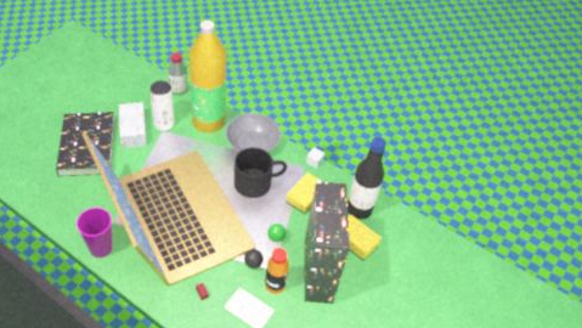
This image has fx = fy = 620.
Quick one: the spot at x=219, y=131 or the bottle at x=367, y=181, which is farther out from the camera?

The spot at x=219, y=131

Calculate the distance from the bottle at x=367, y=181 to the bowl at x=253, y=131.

0.37 meters

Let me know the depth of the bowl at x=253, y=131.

1.60 meters

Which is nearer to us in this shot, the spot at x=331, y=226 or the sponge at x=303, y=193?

The spot at x=331, y=226

